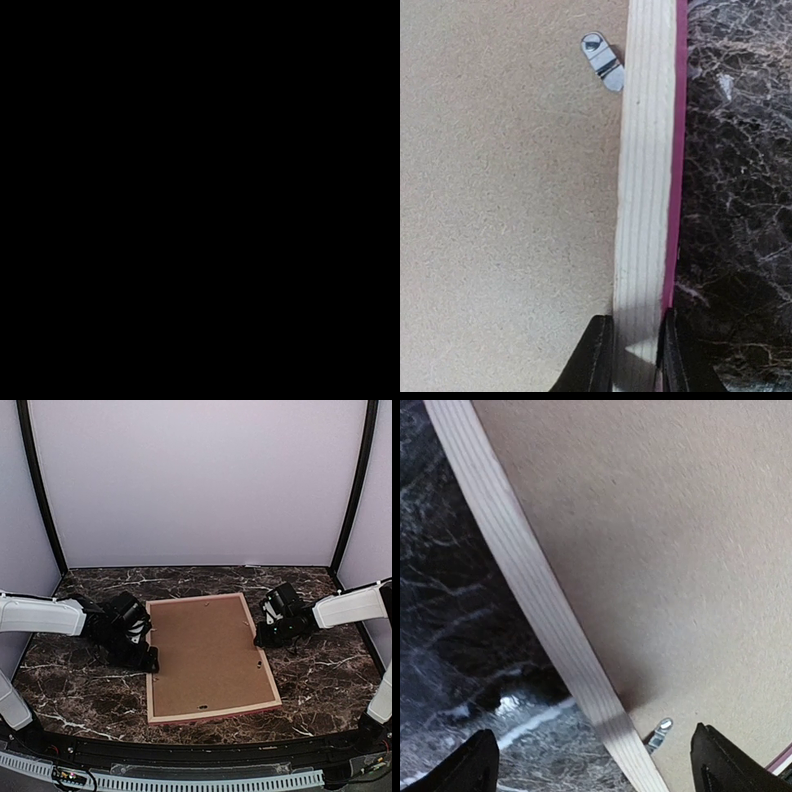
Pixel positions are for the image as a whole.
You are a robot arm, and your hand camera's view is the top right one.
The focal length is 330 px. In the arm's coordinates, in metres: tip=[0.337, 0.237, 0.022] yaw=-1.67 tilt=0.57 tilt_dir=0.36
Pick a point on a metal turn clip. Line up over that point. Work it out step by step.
Metal turn clip: pixel (601, 60)
Spot straight below the gripper: (638, 328)
Offset right in the picture: about -0.012 m
Offset up in the picture: about 0.085 m
Picture right, in the arm's axes = (cos(yaw), sin(yaw)) = (cos(-1.67), sin(-1.67)) = (-0.099, -0.995)
Picture up, in the arm's axes = (-sin(yaw), cos(yaw)) = (0.995, -0.099)
Move = offset right * picture right + offset up * picture up = -0.012 * (-0.099, -0.995) + 0.085 * (0.995, -0.099) = (0.086, 0.004) m
Goal = tip + move = (0.337, 0.237) + (0.086, 0.004) = (0.423, 0.241) m
Length of the move = sqrt(0.086^2 + 0.004^2) = 0.086 m
Lined up already (within 0.02 m)? 0.086 >= 0.02, so no
